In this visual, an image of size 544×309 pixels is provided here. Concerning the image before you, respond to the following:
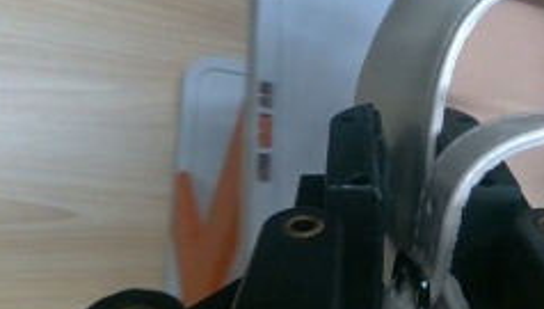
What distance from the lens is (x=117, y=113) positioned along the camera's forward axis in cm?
33.3

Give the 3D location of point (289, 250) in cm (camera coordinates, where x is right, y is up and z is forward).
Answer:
(0.3, -1.3, 6.9)

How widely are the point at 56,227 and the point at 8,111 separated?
0.073 meters

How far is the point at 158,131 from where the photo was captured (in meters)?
0.339

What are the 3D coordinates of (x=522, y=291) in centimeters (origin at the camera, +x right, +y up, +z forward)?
(3.5, -2.0, 6.6)

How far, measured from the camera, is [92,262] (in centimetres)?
30.9

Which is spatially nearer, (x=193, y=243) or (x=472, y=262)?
(x=472, y=262)

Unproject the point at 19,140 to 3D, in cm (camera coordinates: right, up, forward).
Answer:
(-14.3, 0.8, 31.2)

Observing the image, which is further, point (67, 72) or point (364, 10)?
point (67, 72)

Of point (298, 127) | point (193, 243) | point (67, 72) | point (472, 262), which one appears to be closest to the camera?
point (472, 262)

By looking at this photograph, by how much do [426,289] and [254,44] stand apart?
12.5cm

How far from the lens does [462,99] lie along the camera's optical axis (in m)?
0.132

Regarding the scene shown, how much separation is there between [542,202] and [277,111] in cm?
9.2

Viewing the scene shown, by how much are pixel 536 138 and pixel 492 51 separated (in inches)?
2.52

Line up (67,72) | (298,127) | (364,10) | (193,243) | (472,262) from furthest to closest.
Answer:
1. (67,72)
2. (193,243)
3. (364,10)
4. (298,127)
5. (472,262)

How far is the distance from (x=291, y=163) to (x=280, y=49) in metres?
0.043

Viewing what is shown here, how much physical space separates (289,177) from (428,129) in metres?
0.084

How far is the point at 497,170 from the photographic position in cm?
8.0

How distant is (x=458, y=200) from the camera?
7.6 centimetres

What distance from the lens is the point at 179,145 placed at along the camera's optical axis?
33.4 centimetres

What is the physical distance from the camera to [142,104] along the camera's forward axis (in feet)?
1.115

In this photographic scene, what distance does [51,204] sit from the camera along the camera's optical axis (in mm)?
309
